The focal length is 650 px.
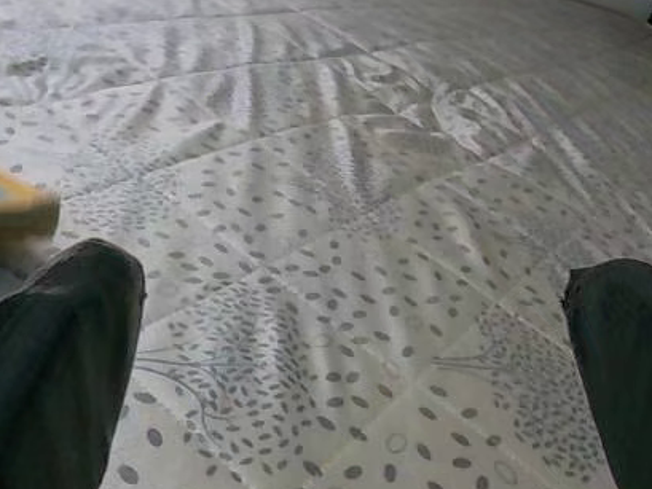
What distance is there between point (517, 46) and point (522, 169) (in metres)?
0.453

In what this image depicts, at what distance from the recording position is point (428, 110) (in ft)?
1.996

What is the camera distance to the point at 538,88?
31.40 inches

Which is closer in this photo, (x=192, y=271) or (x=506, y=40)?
(x=192, y=271)

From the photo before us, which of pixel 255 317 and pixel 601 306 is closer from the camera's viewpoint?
pixel 601 306

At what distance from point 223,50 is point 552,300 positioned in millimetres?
344

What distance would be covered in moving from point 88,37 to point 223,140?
0.526ft

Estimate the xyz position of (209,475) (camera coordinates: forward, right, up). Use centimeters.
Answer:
(22.9, -4.2, -8.3)

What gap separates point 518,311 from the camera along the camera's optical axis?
38.1 centimetres

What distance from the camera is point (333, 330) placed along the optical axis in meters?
0.316

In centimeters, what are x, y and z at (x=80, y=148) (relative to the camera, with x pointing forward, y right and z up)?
(37.2, -14.3, 5.6)

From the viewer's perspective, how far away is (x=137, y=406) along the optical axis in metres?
0.243

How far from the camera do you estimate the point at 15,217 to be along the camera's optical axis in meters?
0.263

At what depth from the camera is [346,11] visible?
0.786 meters

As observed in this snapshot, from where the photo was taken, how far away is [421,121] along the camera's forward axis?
58.0 centimetres

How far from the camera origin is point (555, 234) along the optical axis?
483 mm

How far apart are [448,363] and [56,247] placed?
0.196 meters

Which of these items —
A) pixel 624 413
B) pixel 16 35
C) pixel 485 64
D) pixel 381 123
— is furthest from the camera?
pixel 485 64

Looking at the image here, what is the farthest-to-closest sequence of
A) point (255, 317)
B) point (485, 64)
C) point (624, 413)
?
point (485, 64)
point (255, 317)
point (624, 413)

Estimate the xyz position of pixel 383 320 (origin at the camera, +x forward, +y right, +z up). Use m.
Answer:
(0.334, 0.029, -0.039)

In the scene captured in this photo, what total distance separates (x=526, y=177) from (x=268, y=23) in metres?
0.304

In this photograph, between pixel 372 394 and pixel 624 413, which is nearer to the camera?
pixel 624 413

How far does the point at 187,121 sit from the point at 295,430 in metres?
0.254
